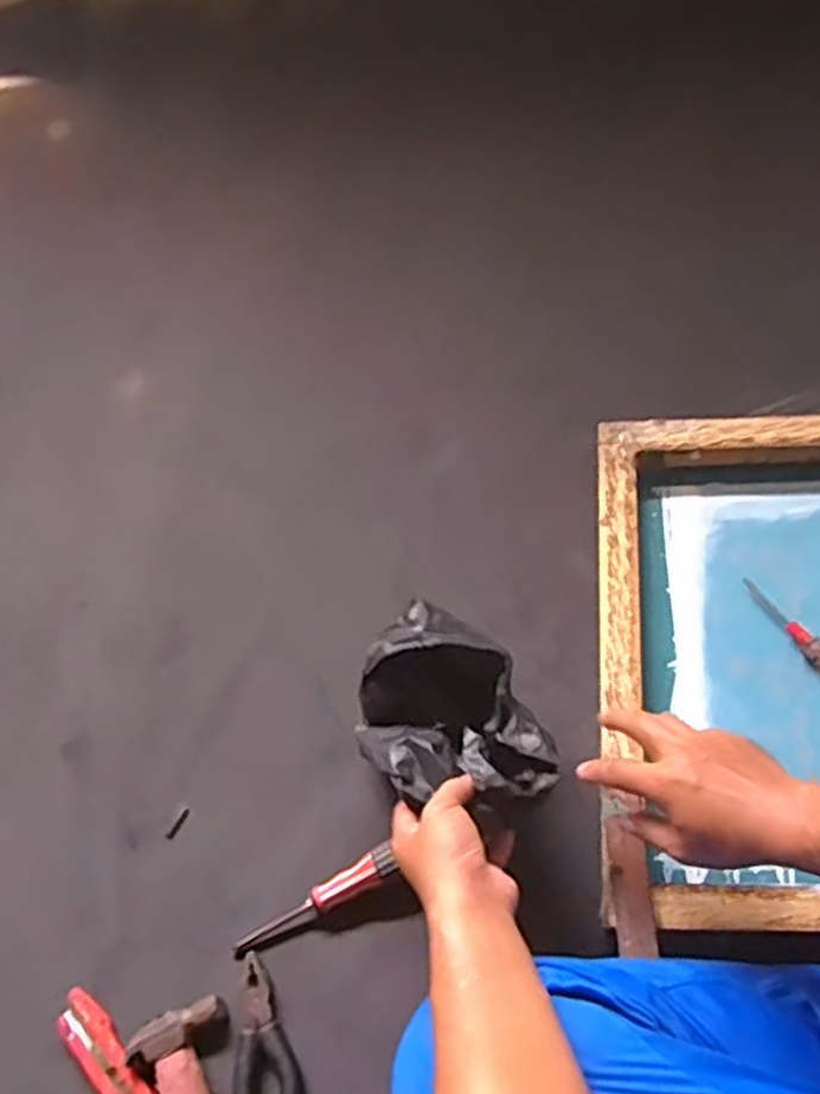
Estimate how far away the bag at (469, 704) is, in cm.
68.1
